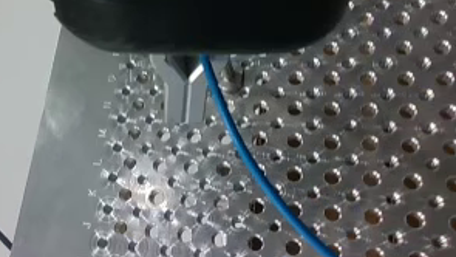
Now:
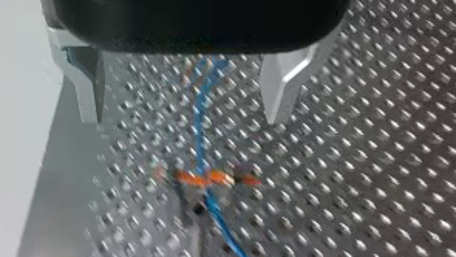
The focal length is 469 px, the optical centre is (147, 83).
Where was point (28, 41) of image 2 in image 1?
out of view
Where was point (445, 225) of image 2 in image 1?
out of view
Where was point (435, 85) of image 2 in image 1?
out of view
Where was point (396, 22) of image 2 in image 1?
out of view
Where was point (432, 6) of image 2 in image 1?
out of view
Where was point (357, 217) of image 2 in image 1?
[426, 5]
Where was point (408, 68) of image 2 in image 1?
out of view
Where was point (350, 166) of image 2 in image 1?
out of view
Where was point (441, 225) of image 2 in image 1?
out of view
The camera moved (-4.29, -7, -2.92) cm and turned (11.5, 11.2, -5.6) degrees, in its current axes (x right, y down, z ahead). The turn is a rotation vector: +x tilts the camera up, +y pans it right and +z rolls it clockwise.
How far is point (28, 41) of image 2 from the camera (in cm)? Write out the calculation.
In image 1: out of view, so can't triangulate
Depth ≈ 47.2 cm
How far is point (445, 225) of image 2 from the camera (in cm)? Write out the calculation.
In image 1: out of view, so can't triangulate
Depth ≈ 33.4 cm
